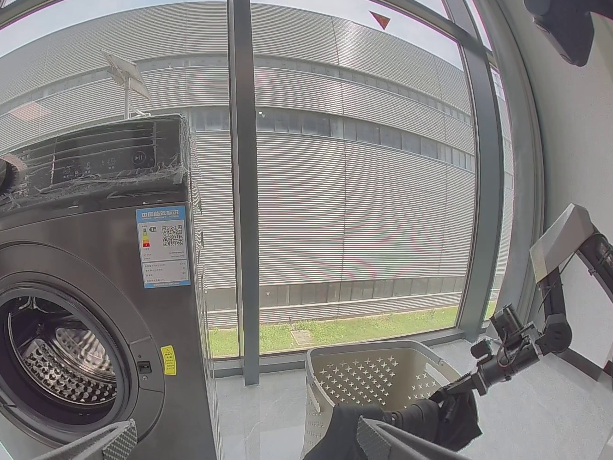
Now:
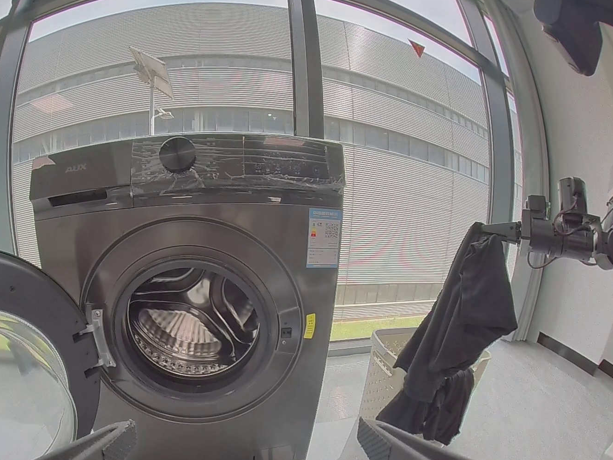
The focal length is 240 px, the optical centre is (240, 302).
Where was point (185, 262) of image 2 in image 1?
[21, 290]
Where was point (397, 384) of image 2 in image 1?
[325, 424]
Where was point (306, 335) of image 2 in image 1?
[167, 371]
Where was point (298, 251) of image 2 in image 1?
[129, 268]
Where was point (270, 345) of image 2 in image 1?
[132, 380]
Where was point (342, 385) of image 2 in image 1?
[295, 404]
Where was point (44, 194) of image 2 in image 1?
out of view
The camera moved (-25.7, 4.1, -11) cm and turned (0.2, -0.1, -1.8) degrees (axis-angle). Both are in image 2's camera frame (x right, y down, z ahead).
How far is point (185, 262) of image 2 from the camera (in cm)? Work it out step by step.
Same point in image 1: (21, 290)
Lens distortion: too large to triangulate
Depth by eye ≈ 41.9 cm
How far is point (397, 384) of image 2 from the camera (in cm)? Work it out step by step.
Same point in image 1: (325, 424)
Lens distortion: too large to triangulate
Depth by eye ≈ 56.8 cm
